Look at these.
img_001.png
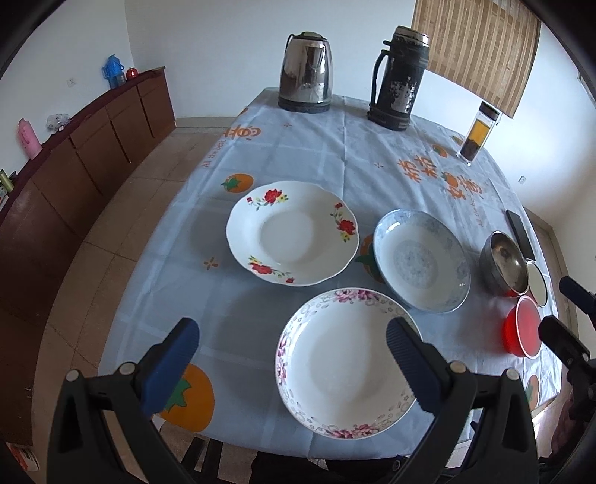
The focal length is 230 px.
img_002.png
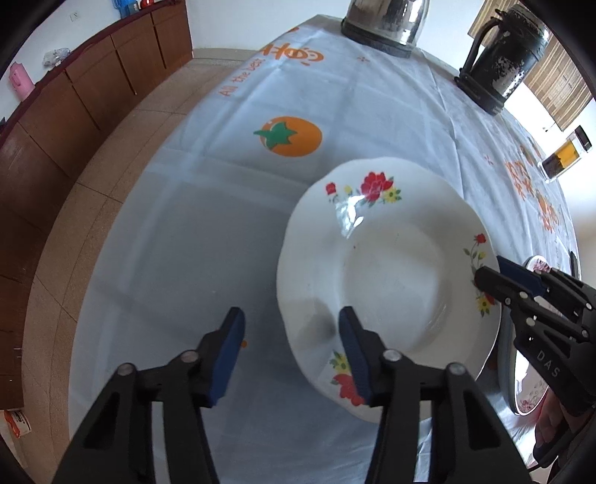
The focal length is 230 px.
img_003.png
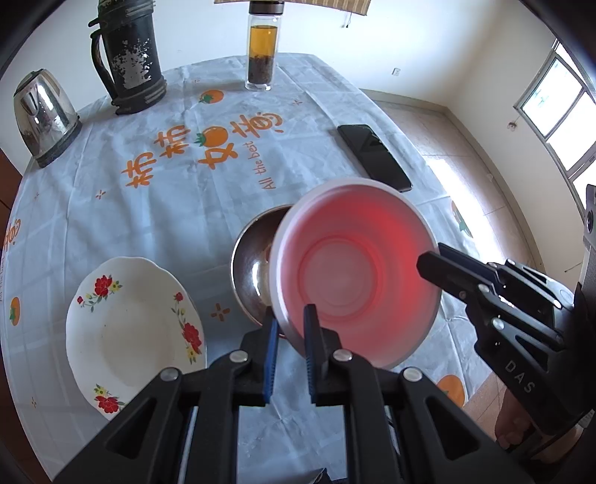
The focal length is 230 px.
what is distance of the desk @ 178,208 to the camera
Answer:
around 26.6cm
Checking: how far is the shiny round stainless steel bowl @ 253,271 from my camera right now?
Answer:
around 21.7cm
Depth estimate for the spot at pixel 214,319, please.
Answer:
around 22.5cm
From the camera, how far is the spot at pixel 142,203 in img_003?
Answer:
around 26.0cm
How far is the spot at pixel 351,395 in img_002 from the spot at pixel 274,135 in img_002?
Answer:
around 19.6cm
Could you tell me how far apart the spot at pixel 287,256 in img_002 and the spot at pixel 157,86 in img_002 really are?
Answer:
around 219.2cm
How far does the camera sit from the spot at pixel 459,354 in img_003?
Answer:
around 24.5cm
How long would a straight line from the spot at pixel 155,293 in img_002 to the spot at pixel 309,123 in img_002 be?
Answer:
around 18.9cm
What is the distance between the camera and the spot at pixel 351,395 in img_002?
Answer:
around 9.9cm
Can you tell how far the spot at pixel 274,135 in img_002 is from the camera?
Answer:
around 17.5cm
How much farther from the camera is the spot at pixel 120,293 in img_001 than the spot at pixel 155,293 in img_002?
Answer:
95.7cm
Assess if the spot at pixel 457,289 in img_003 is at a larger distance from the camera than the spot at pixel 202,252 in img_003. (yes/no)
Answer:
no
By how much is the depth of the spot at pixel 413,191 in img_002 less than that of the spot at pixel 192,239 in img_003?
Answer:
10.4cm
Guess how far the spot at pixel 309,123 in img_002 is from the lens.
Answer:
around 18.4cm
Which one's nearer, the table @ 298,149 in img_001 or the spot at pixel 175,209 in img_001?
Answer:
the spot at pixel 175,209 in img_001
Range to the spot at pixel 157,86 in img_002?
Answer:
around 129.3cm
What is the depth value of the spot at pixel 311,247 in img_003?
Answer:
around 16.3cm
